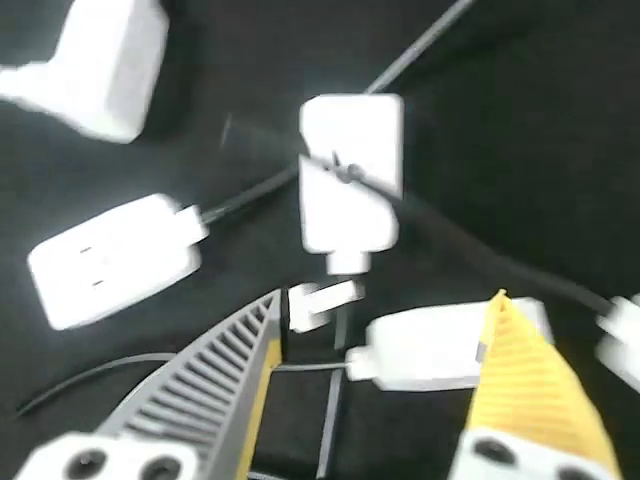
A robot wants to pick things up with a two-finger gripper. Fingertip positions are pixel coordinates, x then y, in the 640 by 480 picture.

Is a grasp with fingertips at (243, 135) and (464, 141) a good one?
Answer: Yes

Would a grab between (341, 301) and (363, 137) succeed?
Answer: No

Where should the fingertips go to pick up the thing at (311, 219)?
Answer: [[271, 211], [436, 225]]

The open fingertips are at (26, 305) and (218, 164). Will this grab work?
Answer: Yes

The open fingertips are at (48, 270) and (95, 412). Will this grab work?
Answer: No

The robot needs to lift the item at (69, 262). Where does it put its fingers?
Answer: [[133, 180], [190, 313]]

